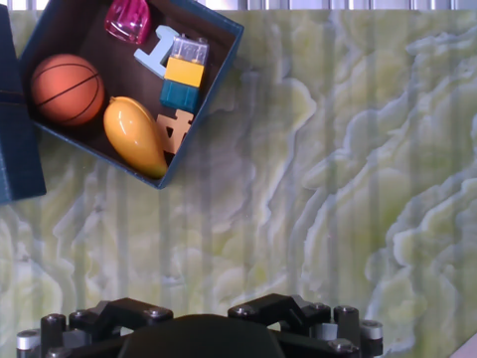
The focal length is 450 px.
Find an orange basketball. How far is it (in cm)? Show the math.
Pixel: (68, 86)
Opposite edges: (32, 89), (103, 89)
Size in the image = 103 - 32 = 71 px
Physical size ≈ 5.7 cm
Depth = focal length · physical size / size in the image = 450 · 5.7 / 71 = 36.1 cm
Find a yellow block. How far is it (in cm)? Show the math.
Pixel: (184, 73)
Opposite edges: (166, 67), (201, 77)
Size in the image = √((201 - 166)² + (77 - 67)²) = 36 px
Physical size ≈ 3.3 cm
Depth = focal length · physical size / size in the image = 450 · 3.3 / 36 = 41.2 cm
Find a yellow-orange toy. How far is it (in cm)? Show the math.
Pixel: (131, 129)
Opposite edges: (114, 148), (156, 127)
Size in the image = √((156 - 114)² + (148 - 127)²) = 47 px
Physical size ≈ 4.1 cm
Depth = focal length · physical size / size in the image = 450 · 4.1 / 47 = 39.3 cm
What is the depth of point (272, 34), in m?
0.429
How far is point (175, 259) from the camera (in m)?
0.427
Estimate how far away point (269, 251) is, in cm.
42.9
